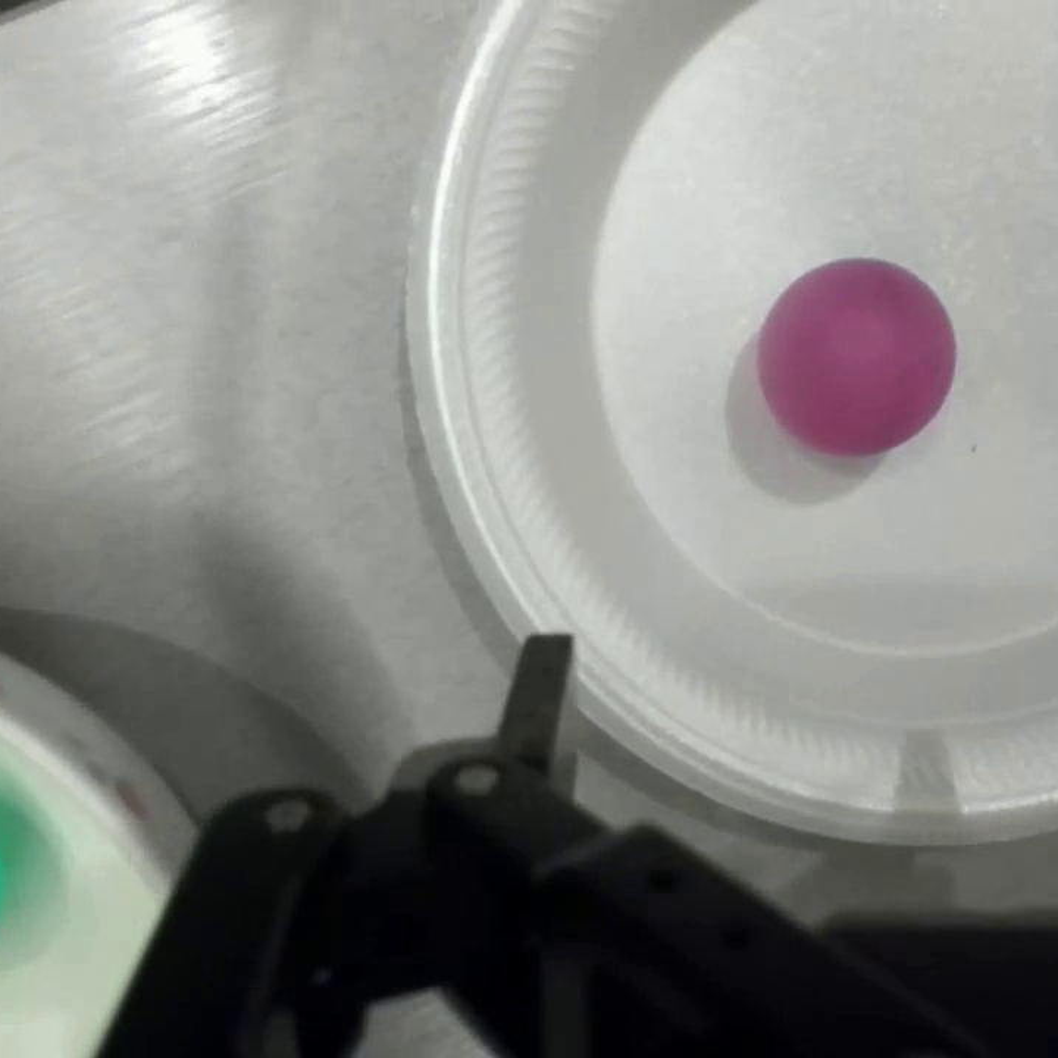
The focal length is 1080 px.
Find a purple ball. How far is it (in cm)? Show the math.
Pixel: (854, 335)
Endpoints: (758, 357), (954, 357)
Apparent size = 954 - 758 = 196 px
Actual size ≈ 3.7 cm
Distance = focal length · actual size / apparent size = 1080 · 3.7 / 196 = 20.4 cm
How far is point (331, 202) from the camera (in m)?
0.221
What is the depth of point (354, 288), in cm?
22.5
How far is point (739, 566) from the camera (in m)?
0.238
